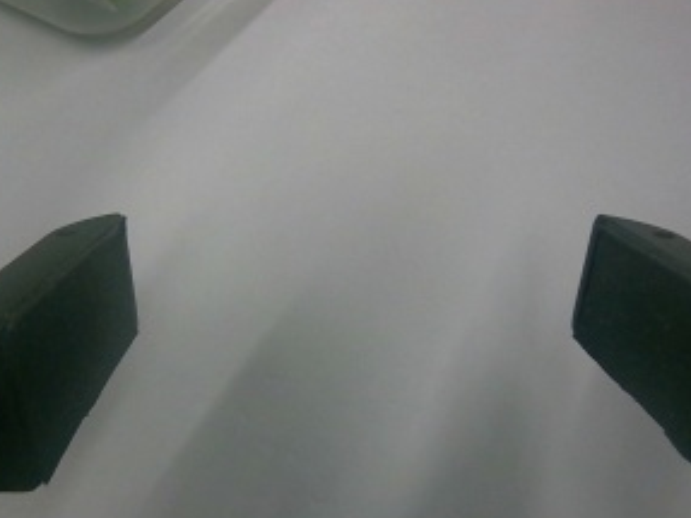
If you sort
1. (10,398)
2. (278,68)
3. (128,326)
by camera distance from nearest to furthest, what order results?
(10,398)
(128,326)
(278,68)

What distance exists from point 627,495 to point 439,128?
105 millimetres

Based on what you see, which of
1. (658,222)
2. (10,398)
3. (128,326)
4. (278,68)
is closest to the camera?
(10,398)

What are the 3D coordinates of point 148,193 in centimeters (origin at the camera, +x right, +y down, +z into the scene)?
(-5.7, -1.9, 14.7)

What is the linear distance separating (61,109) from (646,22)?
7.89 inches

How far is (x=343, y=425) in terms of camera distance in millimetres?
114

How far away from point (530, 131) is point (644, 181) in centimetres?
3.4

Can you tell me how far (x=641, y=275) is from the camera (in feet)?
0.263

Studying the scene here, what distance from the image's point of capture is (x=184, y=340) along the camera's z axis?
0.124 metres

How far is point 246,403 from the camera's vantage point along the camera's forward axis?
0.382 feet

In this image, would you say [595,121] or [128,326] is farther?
[595,121]

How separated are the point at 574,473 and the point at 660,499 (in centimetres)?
1.6

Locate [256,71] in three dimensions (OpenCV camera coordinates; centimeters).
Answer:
(-3.0, -6.3, 17.3)

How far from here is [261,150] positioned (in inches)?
6.11

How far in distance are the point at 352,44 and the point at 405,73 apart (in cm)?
2.3

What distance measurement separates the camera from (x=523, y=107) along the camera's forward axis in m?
0.163

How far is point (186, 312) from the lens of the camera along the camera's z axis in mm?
128

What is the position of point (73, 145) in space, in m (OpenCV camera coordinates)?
(-0.085, -0.035, 0.158)

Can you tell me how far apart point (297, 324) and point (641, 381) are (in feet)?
0.238

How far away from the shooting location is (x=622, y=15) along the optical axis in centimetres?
18.5

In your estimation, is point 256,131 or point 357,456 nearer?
point 357,456

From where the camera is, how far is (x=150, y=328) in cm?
12.6

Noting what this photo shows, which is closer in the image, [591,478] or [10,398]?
[10,398]
